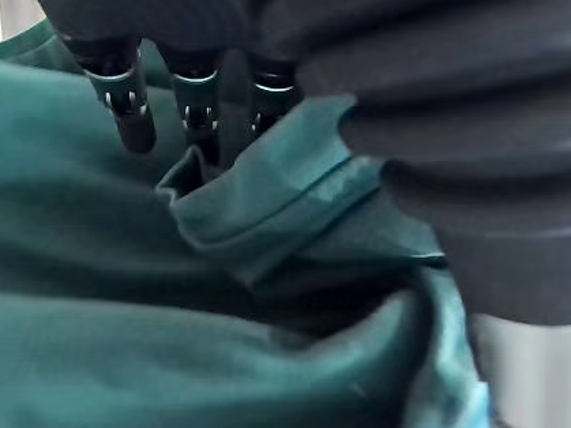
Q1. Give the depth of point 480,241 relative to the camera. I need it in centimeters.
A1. ~6.8 cm

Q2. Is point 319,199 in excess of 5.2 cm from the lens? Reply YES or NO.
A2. YES

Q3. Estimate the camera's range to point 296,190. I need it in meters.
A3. ~0.122 m

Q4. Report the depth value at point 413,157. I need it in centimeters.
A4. ~6.5 cm

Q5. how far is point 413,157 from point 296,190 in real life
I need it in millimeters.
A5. ~59 mm

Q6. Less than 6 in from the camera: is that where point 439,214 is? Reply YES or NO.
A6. YES

